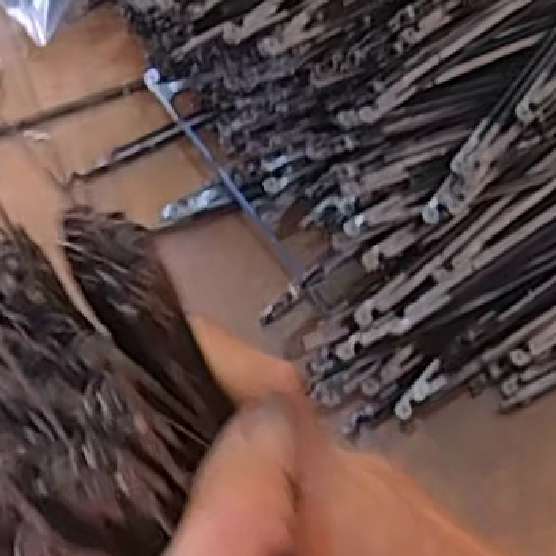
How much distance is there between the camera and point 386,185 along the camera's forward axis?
37.7 cm

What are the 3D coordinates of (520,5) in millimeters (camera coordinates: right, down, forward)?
(105, -117, 395)

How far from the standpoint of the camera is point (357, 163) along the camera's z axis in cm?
38.3

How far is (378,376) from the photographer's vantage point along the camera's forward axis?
0.376 metres

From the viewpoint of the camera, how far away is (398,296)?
367 millimetres

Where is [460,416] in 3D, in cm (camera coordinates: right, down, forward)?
(7.2, 5.3, 37.9)

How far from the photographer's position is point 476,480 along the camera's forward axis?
36.7 centimetres

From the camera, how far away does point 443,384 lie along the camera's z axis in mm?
368

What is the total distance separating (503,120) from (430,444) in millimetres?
130

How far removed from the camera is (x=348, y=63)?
0.357 m

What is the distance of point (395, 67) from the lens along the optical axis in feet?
1.215

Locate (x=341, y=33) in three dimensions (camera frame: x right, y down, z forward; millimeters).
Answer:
(25, -97, 366)

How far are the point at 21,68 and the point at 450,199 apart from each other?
0.750ft

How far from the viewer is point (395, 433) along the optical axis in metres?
0.374
